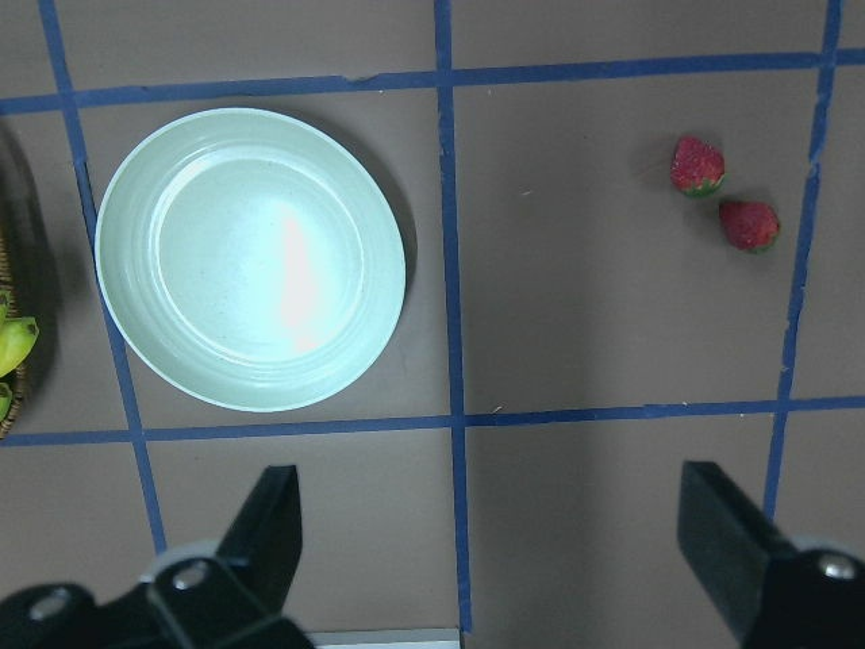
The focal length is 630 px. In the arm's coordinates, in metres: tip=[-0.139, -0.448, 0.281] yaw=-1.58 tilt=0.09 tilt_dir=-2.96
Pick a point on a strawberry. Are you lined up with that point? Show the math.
Strawberry: pixel (698, 162)
Spot straight below the gripper: (462, 260)
Offset right in the picture ≈ 0.144 m
Offset up in the picture ≈ 0.062 m
Picture right, in the arm's axes = (cos(yaw), sin(yaw)) = (cos(-1.58), sin(-1.58)) = (-0.009, -1.000)
Picture up, in the arm's axes = (-sin(yaw), cos(yaw)) = (1.000, -0.009)
Move = offset right × picture right + offset up × picture up = 0.144 × (-0.009, -1.000) + 0.062 × (1.000, -0.009) = (0.061, -0.145) m
Target = tip + move = (-0.139, -0.448) + (0.061, -0.145) = (-0.078, -0.593) m
Length of the move = √(0.061² + (-0.145)²) = 0.157 m
Lined up (within 0.02 m)? 0.157 ≥ 0.02, so no
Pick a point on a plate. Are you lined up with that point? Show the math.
Plate: pixel (250, 260)
Spot straight below the gripper: (462, 260)
Offset right in the picture ≈ -0.142 m
Offset up in the picture ≈ 0.005 m
Picture right, in the arm's axes = (cos(yaw), sin(yaw)) = (cos(-1.58), sin(-1.58)) = (-0.009, -1.000)
Picture up, in the arm's axes = (-sin(yaw), cos(yaw)) = (1.000, -0.009)
Move = offset right × picture right + offset up × picture up = -0.142 × (-0.009, -1.000) + 0.005 × (1.000, -0.009) = (0.006, 0.142) m
Target = tip + move = (-0.139, -0.448) + (0.006, 0.142) = (-0.133, -0.306) m
Length of the move = √(0.006² + 0.142²) = 0.142 m
Lined up (within 0.02 m)? 0.142 ≥ 0.02, so no
